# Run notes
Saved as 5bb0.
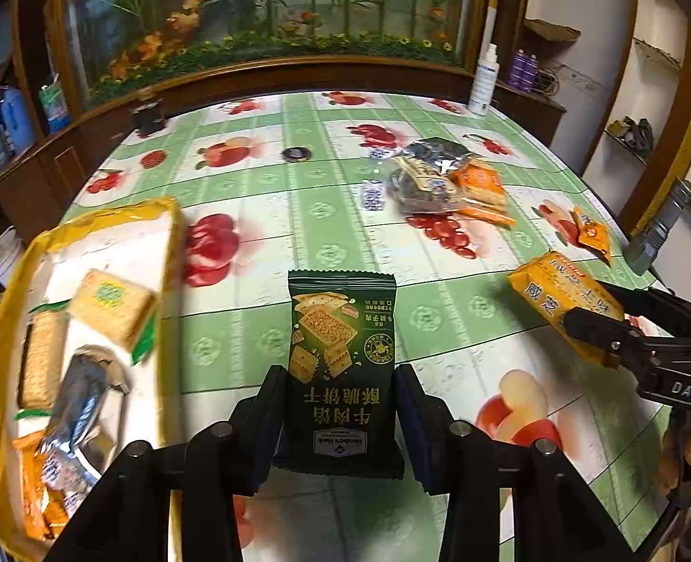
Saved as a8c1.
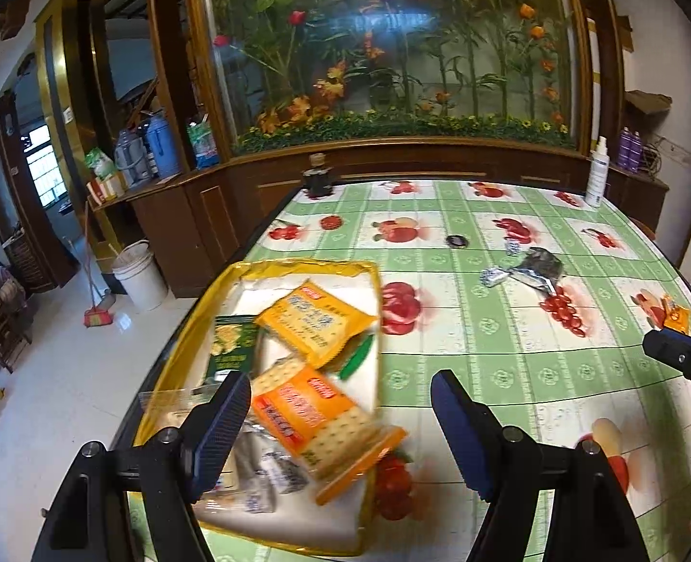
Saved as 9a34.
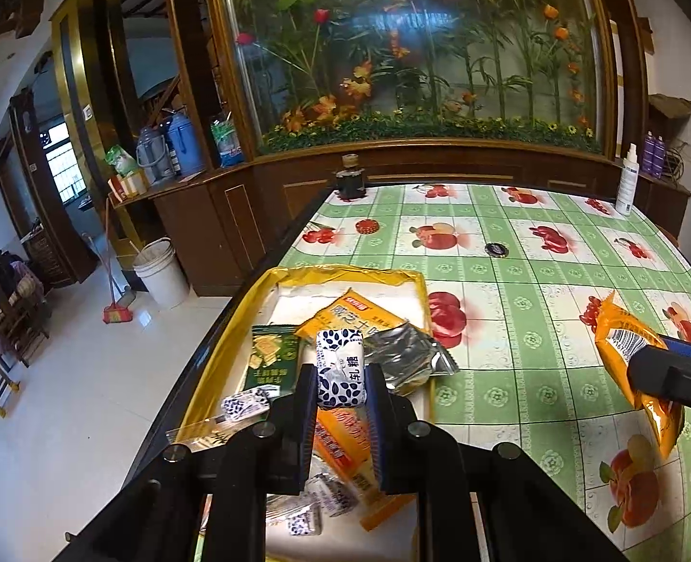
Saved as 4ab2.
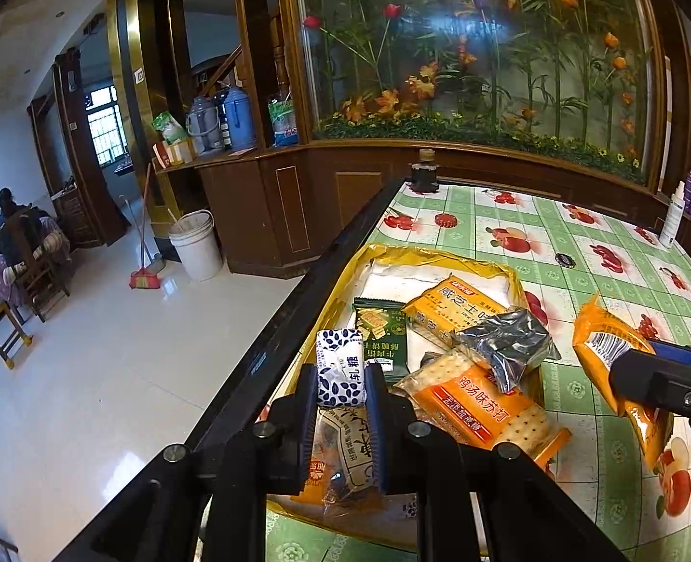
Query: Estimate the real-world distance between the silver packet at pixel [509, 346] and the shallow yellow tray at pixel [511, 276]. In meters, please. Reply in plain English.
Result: The 3D distance between the silver packet at pixel [509, 346] and the shallow yellow tray at pixel [511, 276] comes to 0.144 m.
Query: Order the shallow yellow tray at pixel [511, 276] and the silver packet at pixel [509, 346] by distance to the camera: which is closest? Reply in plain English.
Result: Depth-wise, of the shallow yellow tray at pixel [511, 276] and the silver packet at pixel [509, 346], the nearer is the silver packet.
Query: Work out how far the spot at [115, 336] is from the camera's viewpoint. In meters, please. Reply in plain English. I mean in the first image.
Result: The spot at [115, 336] lies at roughly 0.156 m from the camera.
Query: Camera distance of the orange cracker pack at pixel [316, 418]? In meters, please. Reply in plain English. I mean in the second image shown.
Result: Relative to the camera, the orange cracker pack at pixel [316, 418] sits at a depth of 0.180 m.
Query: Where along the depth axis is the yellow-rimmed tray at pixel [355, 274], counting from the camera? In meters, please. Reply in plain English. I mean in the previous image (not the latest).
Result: The photo places the yellow-rimmed tray at pixel [355, 274] at a depth of 0.344 m.
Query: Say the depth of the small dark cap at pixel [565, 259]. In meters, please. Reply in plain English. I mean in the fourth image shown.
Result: The estimated depth of the small dark cap at pixel [565, 259] from the camera is 0.374 m.
